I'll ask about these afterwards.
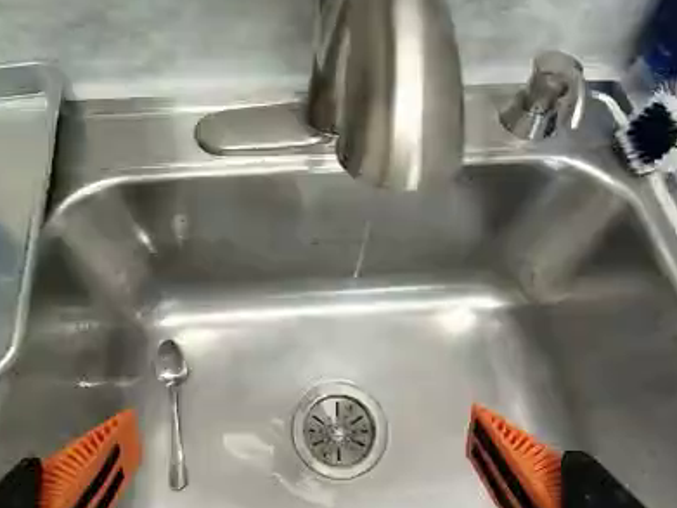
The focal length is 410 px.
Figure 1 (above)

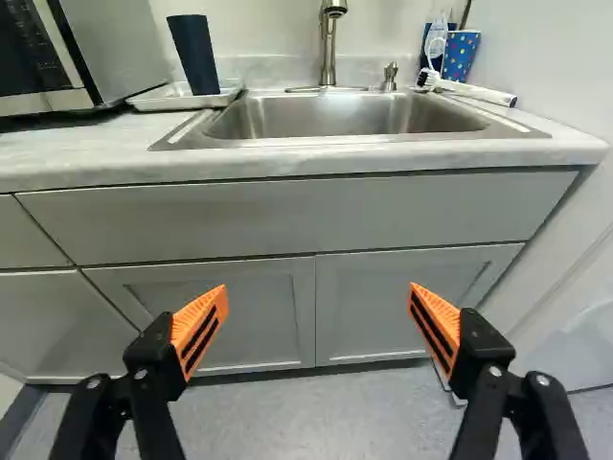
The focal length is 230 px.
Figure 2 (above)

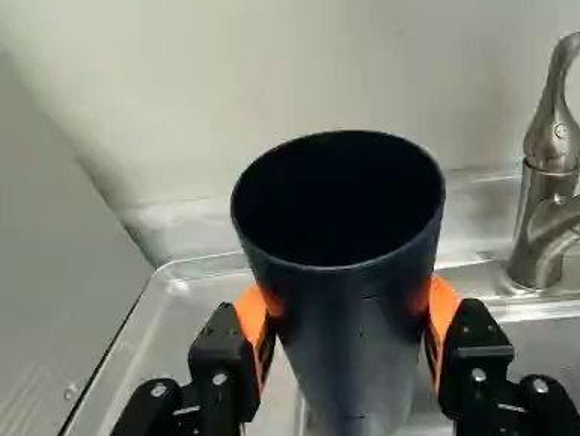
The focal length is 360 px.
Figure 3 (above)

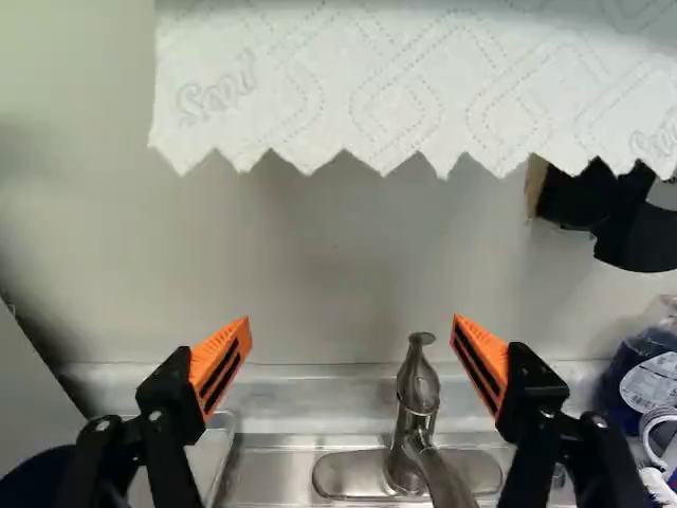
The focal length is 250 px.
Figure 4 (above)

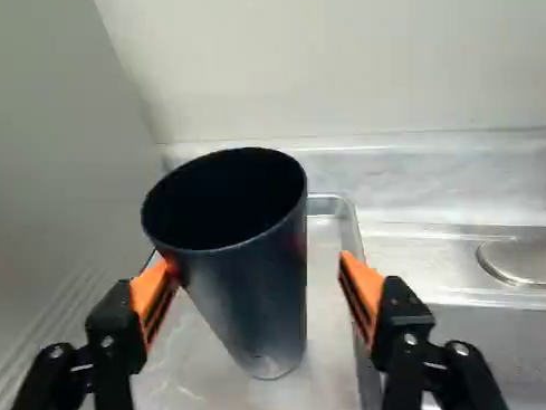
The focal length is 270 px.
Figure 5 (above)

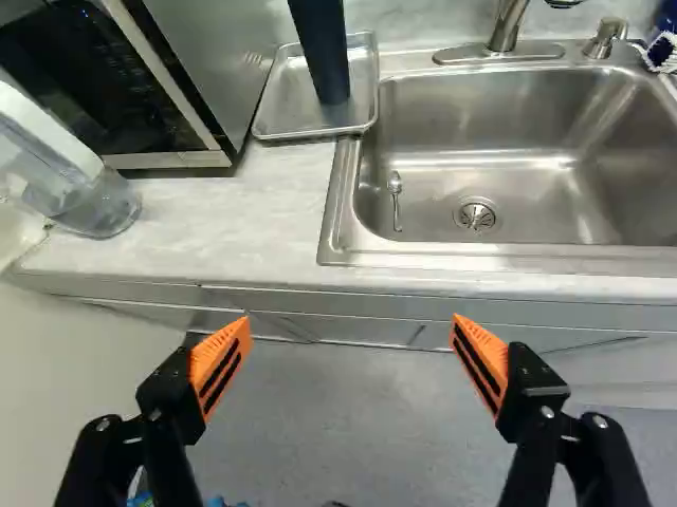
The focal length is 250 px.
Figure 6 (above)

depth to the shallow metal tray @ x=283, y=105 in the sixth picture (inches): 20.6
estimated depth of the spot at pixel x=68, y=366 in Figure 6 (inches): 28.7
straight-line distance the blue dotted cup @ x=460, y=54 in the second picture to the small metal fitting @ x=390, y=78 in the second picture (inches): 7.7
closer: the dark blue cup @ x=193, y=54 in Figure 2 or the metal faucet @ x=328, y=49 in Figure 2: dark blue cup
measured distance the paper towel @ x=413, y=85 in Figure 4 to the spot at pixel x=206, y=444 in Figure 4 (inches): 20.0
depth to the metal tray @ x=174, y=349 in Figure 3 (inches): 19.3
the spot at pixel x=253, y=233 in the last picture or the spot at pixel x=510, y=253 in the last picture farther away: spot at pixel x=253, y=233 in the last picture
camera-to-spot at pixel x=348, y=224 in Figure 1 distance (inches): 18.2
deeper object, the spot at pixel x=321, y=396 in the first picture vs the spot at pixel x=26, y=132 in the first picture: spot at pixel x=321, y=396 in the first picture
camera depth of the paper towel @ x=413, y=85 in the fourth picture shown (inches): 3.3
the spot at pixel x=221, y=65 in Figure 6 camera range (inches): 14.4
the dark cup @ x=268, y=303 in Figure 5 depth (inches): 5.5
